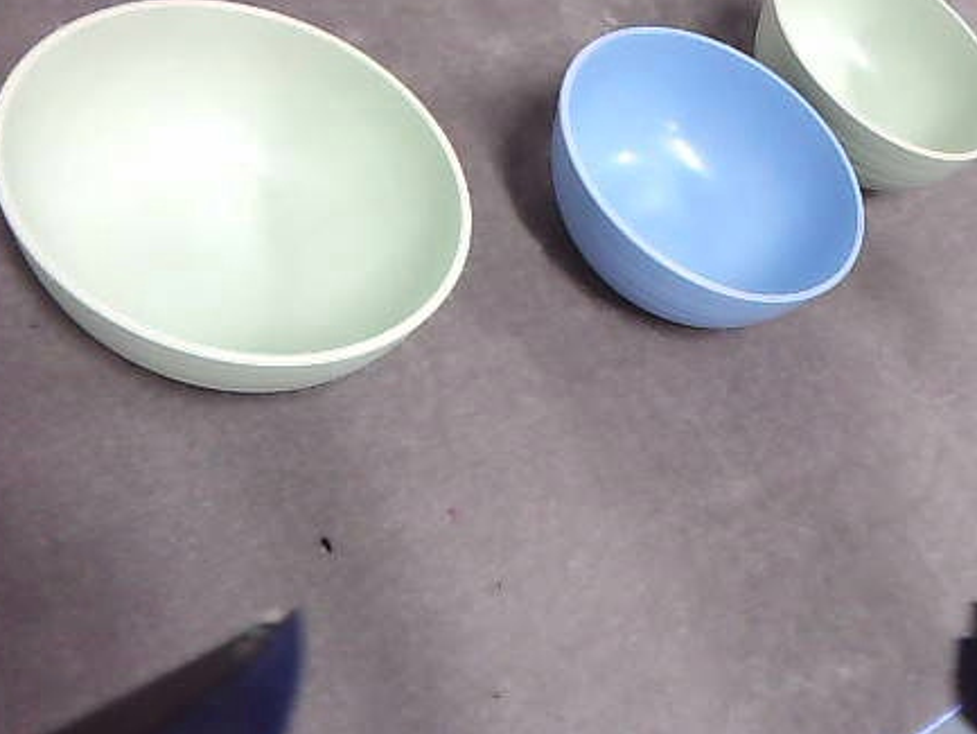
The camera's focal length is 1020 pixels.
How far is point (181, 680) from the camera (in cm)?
9.5
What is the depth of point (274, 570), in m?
0.316
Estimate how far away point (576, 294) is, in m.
0.421
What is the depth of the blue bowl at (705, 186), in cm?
42.9
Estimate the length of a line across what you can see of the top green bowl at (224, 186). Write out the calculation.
Actual span ~ 13.6 cm
Edge pixels: (86, 19), (369, 359)
Span in pixels = sqrt((369 - 86)**2 + (359 - 19)**2) = 442 px
